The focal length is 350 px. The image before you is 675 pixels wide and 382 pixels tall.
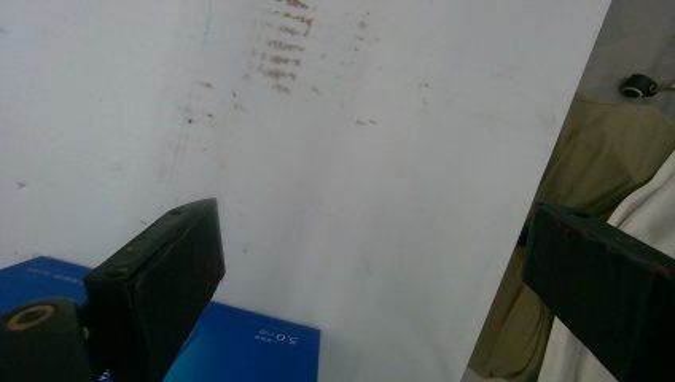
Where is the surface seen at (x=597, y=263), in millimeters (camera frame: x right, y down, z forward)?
(54, 15, 71)

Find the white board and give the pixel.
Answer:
(358, 159)

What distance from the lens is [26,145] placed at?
27.3 cm

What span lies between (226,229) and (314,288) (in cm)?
9.0

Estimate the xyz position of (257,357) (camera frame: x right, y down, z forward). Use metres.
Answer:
(-0.057, 0.116, 0.242)

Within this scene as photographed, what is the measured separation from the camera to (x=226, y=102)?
277mm

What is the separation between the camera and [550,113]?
29.0 centimetres

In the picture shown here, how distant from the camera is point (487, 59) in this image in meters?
0.28

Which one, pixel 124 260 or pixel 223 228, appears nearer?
pixel 124 260

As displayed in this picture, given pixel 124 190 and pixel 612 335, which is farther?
pixel 124 190

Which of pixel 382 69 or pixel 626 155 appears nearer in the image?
pixel 382 69

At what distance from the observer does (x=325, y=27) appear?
273 mm

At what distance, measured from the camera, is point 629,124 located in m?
0.42

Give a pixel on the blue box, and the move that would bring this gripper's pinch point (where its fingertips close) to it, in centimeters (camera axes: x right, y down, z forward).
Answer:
[247, 350], offset (-7.4, 10.6, 13.3)

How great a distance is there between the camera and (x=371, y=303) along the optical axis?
0.990 feet

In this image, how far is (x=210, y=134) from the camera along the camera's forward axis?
0.28 meters

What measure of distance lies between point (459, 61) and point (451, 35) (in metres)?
0.02

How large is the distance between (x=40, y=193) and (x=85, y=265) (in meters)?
0.07
